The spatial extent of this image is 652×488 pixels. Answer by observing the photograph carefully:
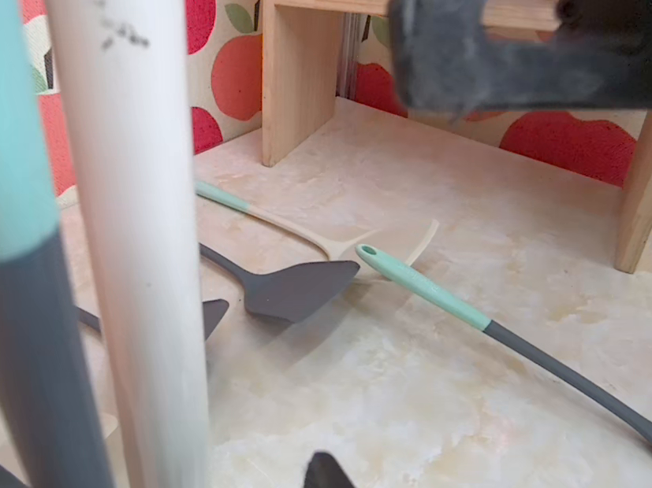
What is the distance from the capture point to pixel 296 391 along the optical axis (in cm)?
41.7

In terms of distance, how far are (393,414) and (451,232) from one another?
9.60 inches

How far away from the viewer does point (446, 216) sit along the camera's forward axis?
0.63m

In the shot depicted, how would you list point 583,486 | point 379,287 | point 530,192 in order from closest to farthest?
point 583,486, point 379,287, point 530,192

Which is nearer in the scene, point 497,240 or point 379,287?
point 379,287

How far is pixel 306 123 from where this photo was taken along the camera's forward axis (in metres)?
0.75

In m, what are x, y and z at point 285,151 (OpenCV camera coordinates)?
(-0.059, -0.118, 0.714)

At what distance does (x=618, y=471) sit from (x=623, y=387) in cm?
7.5

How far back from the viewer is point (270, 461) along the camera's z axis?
370mm

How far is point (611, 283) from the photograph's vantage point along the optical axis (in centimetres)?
56.2

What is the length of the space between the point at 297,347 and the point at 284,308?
0.114 feet

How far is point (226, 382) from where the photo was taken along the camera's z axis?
0.41m

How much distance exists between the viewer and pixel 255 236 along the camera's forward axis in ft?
1.86

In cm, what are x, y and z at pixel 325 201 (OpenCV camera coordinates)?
(-0.7, -4.9, 63.7)

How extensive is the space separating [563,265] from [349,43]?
49.3cm

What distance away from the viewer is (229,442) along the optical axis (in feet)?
1.23

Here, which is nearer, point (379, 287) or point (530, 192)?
point (379, 287)
